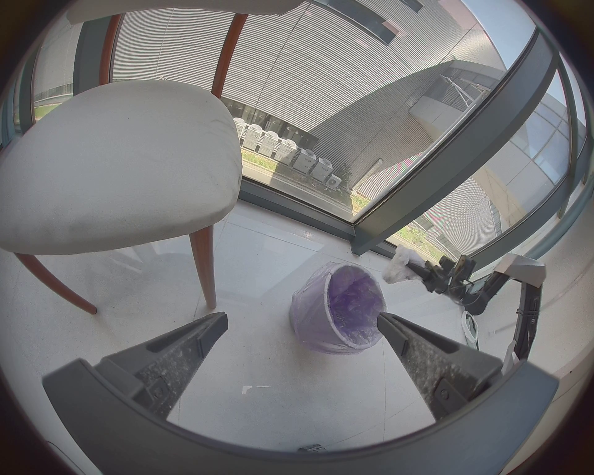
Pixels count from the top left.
**Camera distance of point (410, 117)? (in cm)**
40.2

**What distance separates point (177, 276) from point (385, 249)? (in cm)**
104.2

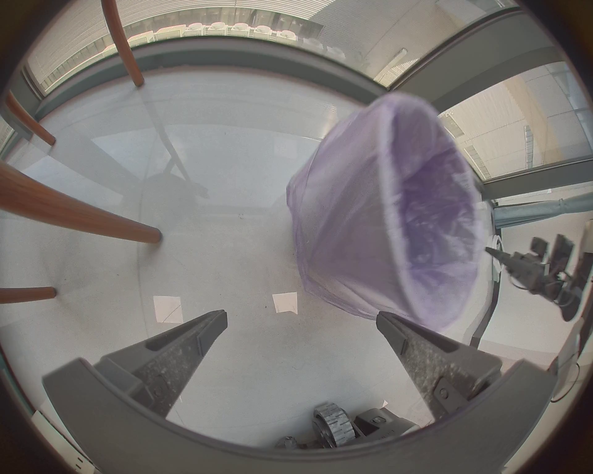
**Camera distance of point (365, 360)? (in cm)**
35.3

**What distance separates point (296, 133) from point (439, 188)? (in cm)**
29.2

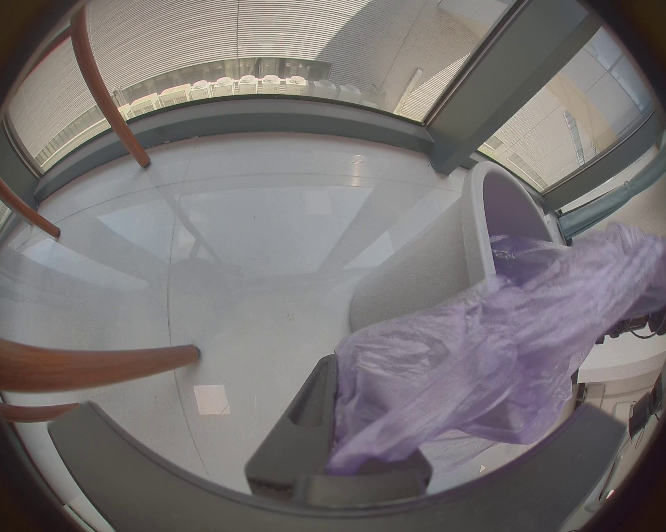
**Camera distance of point (181, 304)? (in cm)**
21.6

**What distance separates point (463, 170) from point (256, 162)? (in cm)**
65.9

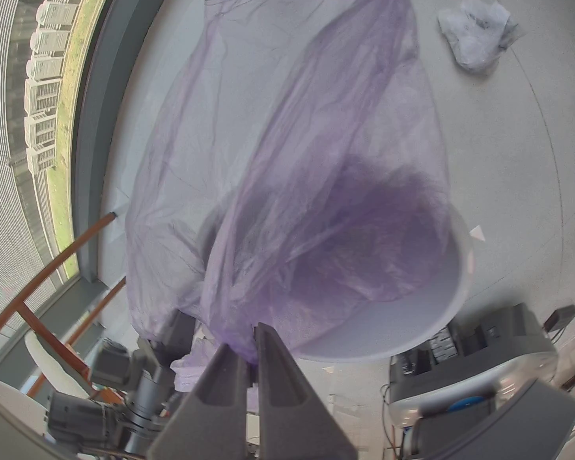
**Camera distance of point (116, 57)? (in cm)**
19.9

**What distance separates point (180, 111) from point (99, 124)? (in cm)**
19.4

